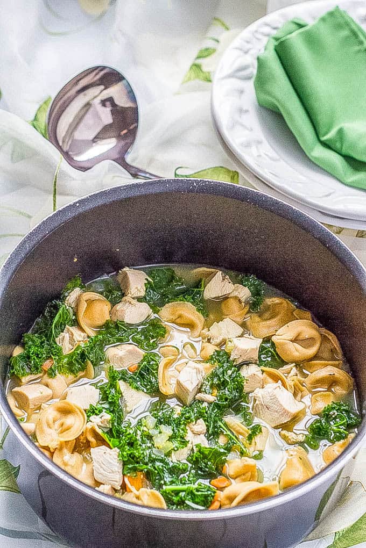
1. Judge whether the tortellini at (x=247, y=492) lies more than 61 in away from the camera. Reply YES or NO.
NO
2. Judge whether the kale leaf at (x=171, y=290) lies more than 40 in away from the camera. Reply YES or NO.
NO
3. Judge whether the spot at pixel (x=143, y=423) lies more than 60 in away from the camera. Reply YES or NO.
NO
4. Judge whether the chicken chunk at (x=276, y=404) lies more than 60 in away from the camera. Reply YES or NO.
NO
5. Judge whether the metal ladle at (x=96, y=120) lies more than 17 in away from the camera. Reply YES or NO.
YES
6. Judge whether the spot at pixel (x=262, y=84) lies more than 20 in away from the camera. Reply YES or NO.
YES
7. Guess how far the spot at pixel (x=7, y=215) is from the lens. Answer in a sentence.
The picture puts the spot at pixel (x=7, y=215) at a depth of 33 in.
